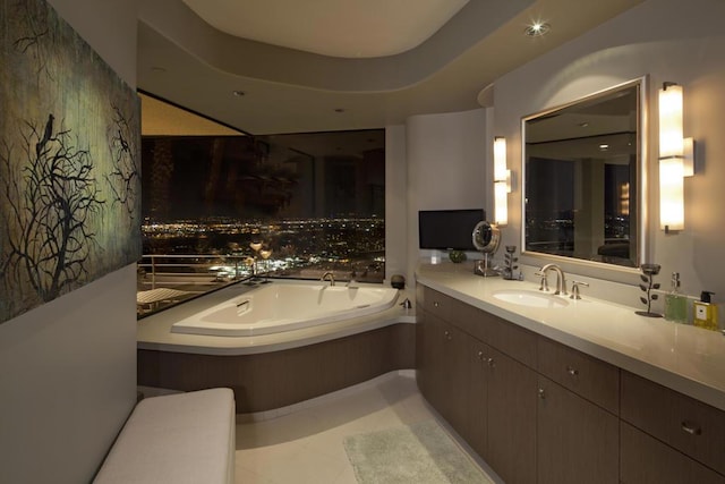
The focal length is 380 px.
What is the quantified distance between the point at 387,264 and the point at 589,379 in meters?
2.98

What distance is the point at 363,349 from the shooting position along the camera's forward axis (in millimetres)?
3096

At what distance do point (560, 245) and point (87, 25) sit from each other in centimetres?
256

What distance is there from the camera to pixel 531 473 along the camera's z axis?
1697mm

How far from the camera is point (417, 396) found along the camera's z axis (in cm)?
300

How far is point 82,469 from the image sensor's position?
1.29m

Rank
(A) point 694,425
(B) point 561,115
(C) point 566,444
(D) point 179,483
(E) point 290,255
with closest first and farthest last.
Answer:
1. (A) point 694,425
2. (D) point 179,483
3. (C) point 566,444
4. (B) point 561,115
5. (E) point 290,255

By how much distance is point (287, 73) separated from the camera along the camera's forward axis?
2959 millimetres

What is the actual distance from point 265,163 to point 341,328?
2520mm

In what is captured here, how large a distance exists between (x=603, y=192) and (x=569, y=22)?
92 centimetres

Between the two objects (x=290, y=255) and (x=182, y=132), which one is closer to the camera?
(x=182, y=132)

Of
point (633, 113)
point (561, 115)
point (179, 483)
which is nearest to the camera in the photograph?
point (179, 483)

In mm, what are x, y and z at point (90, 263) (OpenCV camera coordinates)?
(-903, 71, 1264)

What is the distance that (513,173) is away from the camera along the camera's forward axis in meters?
2.74

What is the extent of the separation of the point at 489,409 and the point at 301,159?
11.4 ft

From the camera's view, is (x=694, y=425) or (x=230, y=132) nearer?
(x=694, y=425)

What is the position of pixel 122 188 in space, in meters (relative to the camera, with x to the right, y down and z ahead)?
(-1.00, -0.22, 1.59)

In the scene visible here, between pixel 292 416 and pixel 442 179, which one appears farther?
pixel 442 179

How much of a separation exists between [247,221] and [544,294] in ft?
10.9

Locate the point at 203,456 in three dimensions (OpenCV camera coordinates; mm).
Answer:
(-585, 787, 1402)

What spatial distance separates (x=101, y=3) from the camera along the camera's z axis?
4.87ft

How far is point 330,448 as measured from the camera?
2.33m

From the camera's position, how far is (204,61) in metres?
2.54
